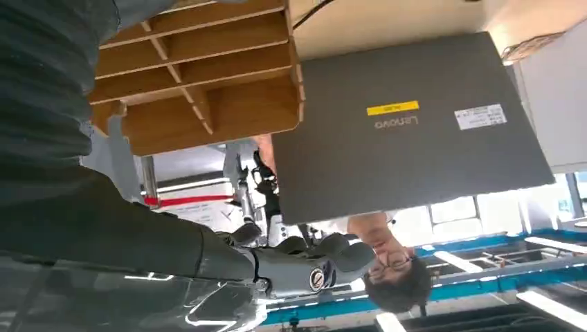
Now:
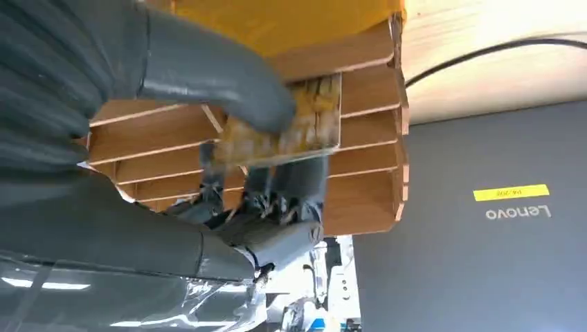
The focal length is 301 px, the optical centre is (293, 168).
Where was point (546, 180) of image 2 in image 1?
[417, 98]
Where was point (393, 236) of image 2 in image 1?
[305, 146]
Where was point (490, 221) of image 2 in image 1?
[378, 130]
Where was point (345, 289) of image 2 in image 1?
[283, 234]
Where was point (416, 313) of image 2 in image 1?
[322, 201]
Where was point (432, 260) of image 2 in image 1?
[335, 161]
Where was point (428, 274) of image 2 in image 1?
[331, 172]
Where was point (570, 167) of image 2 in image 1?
[434, 87]
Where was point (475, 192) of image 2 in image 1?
[368, 109]
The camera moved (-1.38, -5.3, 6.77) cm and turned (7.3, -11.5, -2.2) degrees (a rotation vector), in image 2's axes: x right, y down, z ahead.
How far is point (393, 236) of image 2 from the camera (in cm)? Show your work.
Match in image 1: (305, 146)
Lens distortion: small
With the camera's turn undone = (305, 146) rotated by (-7.3, 11.5, 2.2) degrees = (367, 186)
Disparity in y = 186 - 236 = -50 px
Pixels from centre = 186 - 168 = 18 px
Depth = (focal length × move down - pixels from centre × move ahead) / disparity = (301 × (-5.3) - 18 × 6.77) / (-50) = (-1595.3 - 121.86) / (-50) = -1717.16 / (-50) = 34.3 cm
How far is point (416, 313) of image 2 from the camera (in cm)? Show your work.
Match in image 1: (322, 201)
Lens distortion: small
With the camera's turn undone = (322, 201) rotated by (-7.3, 11.5, 2.2) degrees = (384, 245)
Disparity in y = 245 - 313 = -68 px
Pixels from centre = 245 - 168 = 77 px
Depth = (focal length × move down - pixels from centre × move ahead) / disparity = (301 × (-5.3) - 77 × 6.77) / (-68) = (-1595.3 - 521.29) / (-68) = -2116.59 / (-68) = 31.1 cm
